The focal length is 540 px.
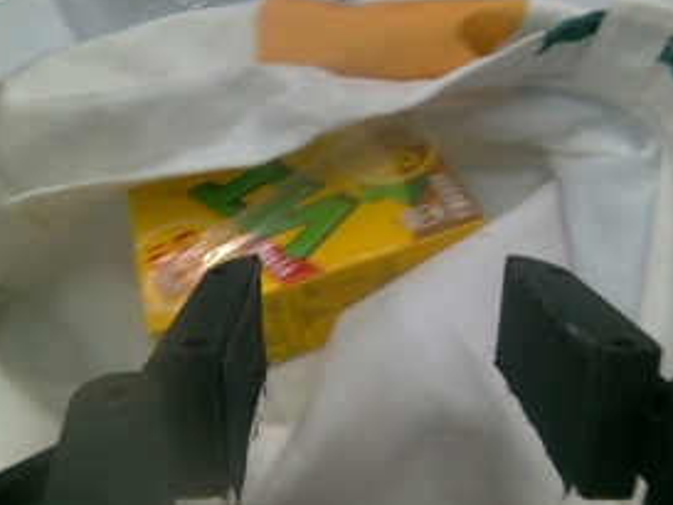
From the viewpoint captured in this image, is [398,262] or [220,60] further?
[220,60]

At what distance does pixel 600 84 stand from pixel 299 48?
0.355 ft

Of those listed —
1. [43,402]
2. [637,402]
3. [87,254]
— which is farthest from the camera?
[87,254]

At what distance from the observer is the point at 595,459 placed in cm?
7.4

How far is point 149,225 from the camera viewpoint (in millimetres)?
168

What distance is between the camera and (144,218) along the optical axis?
0.559ft

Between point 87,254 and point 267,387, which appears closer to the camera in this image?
point 267,387

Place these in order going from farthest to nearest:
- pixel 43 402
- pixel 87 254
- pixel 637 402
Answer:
1. pixel 87 254
2. pixel 43 402
3. pixel 637 402

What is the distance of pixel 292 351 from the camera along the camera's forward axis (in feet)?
0.582

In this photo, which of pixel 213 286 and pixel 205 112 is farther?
pixel 205 112

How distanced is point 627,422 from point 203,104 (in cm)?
14.8

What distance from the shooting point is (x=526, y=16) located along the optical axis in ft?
0.610

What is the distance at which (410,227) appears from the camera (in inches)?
6.40

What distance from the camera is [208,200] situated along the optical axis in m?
0.175

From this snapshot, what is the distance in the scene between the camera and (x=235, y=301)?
85 millimetres

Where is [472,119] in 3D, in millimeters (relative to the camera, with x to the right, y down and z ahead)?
(50, -49, 199)

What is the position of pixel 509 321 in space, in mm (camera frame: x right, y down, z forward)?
(31, 12, 96)

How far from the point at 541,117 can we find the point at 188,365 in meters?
0.168

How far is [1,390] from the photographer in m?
0.173

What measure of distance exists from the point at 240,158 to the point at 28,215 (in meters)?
0.075

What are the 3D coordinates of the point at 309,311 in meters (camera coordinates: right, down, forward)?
(-0.008, 0.018, 0.164)

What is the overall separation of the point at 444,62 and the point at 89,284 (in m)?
0.160

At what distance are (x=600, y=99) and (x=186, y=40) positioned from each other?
156 millimetres
